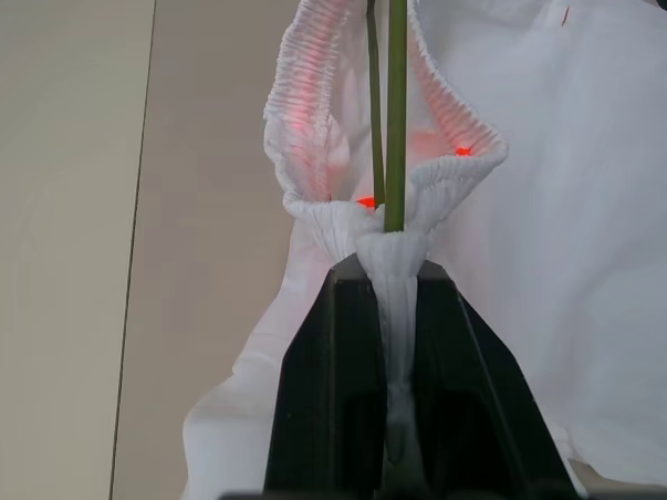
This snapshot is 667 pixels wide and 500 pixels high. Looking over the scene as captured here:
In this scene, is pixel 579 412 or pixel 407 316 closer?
pixel 407 316

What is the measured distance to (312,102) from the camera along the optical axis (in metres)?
0.150

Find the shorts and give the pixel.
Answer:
(560, 257)

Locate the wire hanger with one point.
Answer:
(396, 102)

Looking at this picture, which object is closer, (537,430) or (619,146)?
(537,430)

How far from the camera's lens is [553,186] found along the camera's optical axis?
23.0 centimetres

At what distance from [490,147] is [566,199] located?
0.455ft

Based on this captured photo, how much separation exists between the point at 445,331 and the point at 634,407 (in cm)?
16.8

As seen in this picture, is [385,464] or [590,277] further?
[590,277]

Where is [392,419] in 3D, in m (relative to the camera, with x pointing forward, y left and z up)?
(0.068, -0.009, -0.027)

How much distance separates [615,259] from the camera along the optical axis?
208 millimetres

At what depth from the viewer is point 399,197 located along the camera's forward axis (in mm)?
77

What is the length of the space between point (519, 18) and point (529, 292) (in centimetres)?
19.9

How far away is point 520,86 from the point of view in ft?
0.863

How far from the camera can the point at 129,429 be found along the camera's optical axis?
24.1 cm

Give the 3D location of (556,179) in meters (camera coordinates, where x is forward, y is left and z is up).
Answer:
(0.231, -0.120, 0.038)

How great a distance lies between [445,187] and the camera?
0.090m

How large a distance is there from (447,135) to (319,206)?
0.181 ft

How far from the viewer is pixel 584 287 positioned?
0.205 meters
